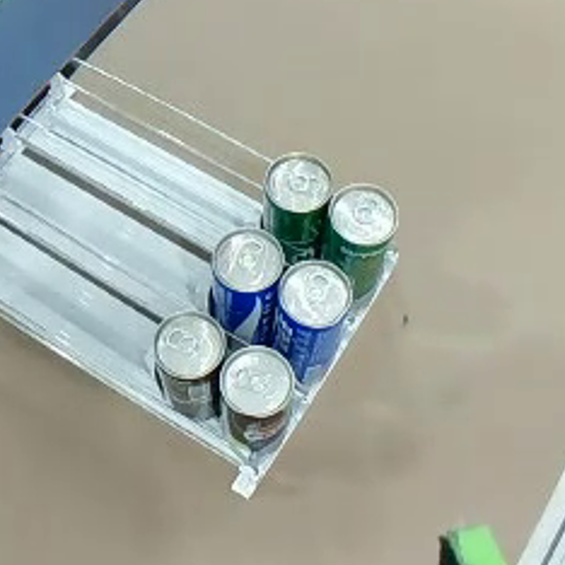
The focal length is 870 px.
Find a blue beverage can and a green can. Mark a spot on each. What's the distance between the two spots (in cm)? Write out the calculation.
Blue beverage can: pixel (245, 261), depth ≈ 61.5 cm
Green can: pixel (363, 213), depth ≈ 62.8 cm
Gap in the image plane ≈ 9.4 cm
Depth gap = 62.8 − 61.5 = 1.3 cm
Distance = √(gap in the image plane² + depth gap²) = √(9.4² + 1.3²) = 9.5 cm
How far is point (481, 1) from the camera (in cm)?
89.8
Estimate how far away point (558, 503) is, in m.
0.808
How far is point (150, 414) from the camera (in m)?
0.717
